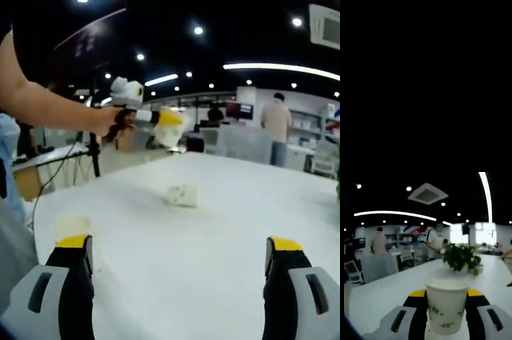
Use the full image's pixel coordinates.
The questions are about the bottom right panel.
Estimate depth: the paper cup at <446, 307>.
7.5 cm
How far into the scene is the potted plant at <460, 257>, counting from the camera?
54.8 cm
Say the depth of the surface at <437, 242>.
144.0 cm
Say the depth of the surface at <406, 277>.
73.4 cm
